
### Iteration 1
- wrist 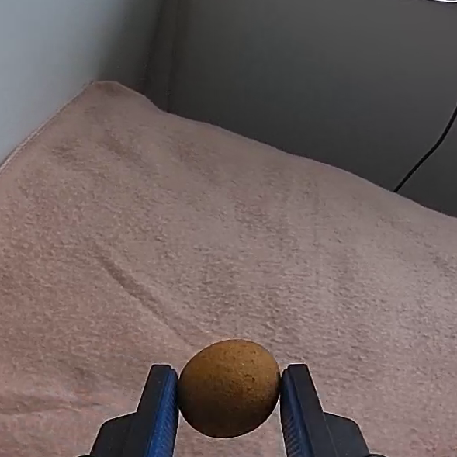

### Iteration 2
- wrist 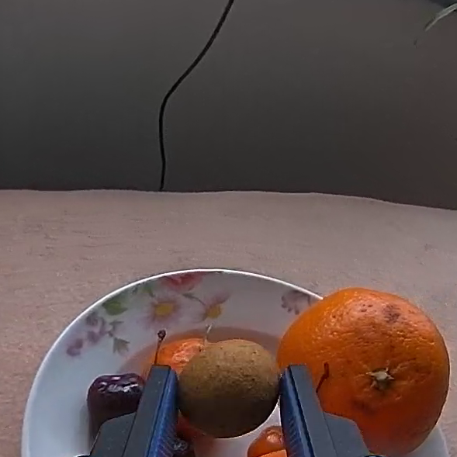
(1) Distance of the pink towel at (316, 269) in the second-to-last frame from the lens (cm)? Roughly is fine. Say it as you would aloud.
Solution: twenty-three centimetres
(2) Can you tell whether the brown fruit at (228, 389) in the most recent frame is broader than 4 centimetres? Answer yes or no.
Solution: no
